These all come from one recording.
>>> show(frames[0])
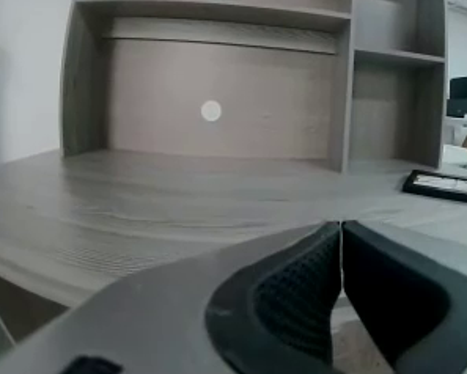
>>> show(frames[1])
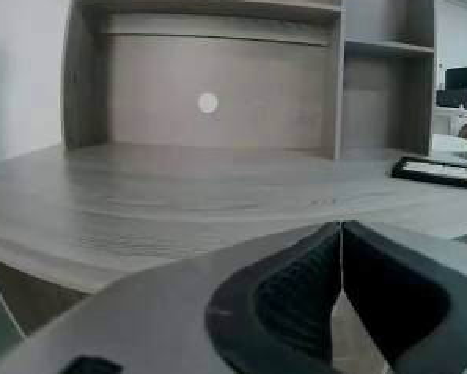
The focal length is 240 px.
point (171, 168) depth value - 48.2 cm.
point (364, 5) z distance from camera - 44.3 cm.
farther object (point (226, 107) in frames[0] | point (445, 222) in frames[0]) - Point (226, 107) in frames[0].
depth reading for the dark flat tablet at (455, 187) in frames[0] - 29.7 cm.
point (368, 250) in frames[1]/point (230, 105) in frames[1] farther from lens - Point (230, 105) in frames[1].
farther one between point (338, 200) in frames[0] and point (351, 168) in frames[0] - Point (351, 168) in frames[0].
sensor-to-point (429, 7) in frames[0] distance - 34.1 cm.
